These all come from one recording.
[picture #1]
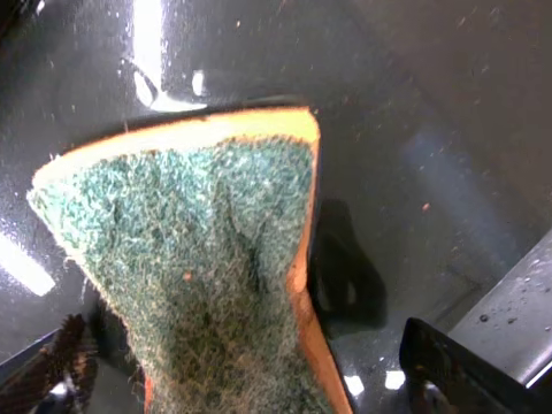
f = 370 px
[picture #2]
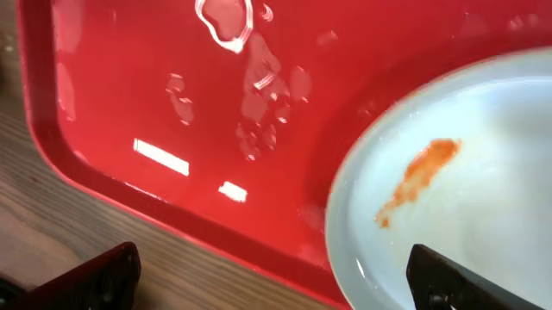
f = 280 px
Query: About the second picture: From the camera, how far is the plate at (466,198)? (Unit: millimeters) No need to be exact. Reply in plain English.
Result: The z-distance from the camera to the plate at (466,198) is 153 millimetres.
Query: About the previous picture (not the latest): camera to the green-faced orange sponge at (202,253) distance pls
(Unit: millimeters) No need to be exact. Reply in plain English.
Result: The green-faced orange sponge at (202,253) is at a depth of 67 millimetres.
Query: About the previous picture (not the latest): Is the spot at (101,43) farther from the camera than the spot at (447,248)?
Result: no
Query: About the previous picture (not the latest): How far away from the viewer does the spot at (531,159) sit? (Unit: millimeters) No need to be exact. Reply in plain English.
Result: The picture puts the spot at (531,159) at a depth of 104 millimetres.
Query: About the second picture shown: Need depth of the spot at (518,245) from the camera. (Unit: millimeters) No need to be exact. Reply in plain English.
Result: The range from the camera to the spot at (518,245) is 154 millimetres.
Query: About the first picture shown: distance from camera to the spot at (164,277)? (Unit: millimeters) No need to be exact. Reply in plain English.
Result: Relative to the camera, the spot at (164,277) sits at a depth of 67 millimetres.
